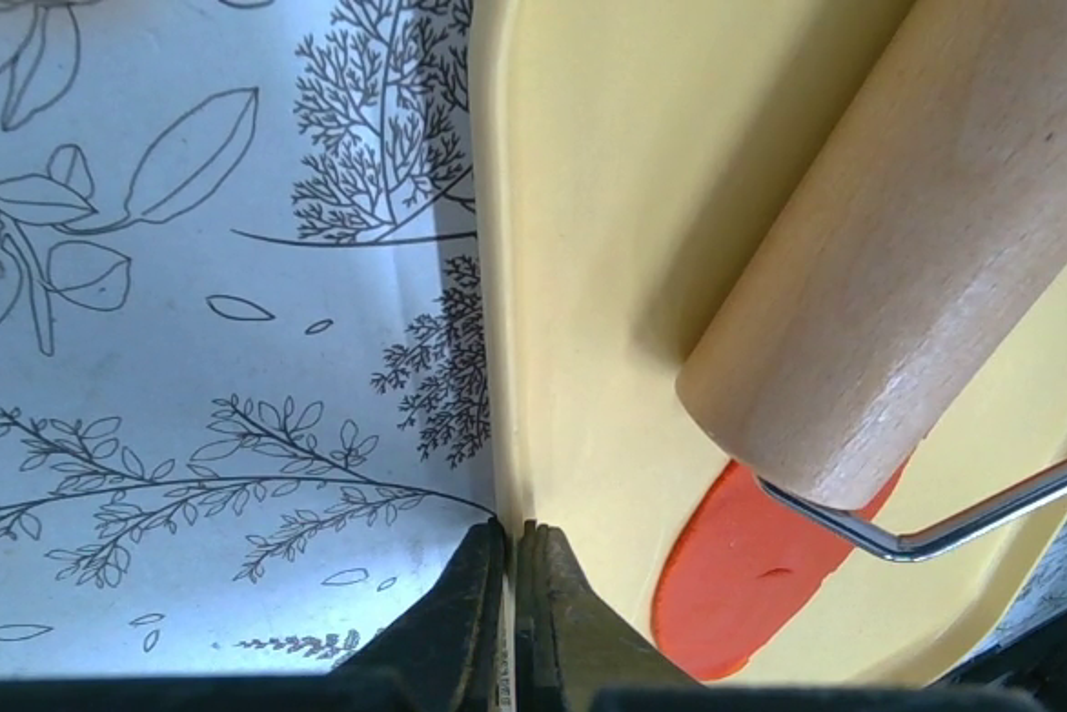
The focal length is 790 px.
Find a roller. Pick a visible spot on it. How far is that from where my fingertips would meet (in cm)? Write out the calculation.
Where the fingertips would meet: at (520, 544), depth ≈ 14.9 cm
Roller: at (1018, 110), depth ≈ 10.2 cm
Forward = object depth − fingertip depth = 10.2 − 14.9 = -4.7 cm
Right of the fingertips ≈ 6.6 cm
Down from the fingertips ≈ -6.3 cm
Straight-line distance = √(forward² + right² + down²) = √((-4.7)² + 6.6² + (-6.3)²) = 10.3 cm
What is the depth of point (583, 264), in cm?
12.5
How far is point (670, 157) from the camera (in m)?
0.121
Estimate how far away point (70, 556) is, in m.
0.114
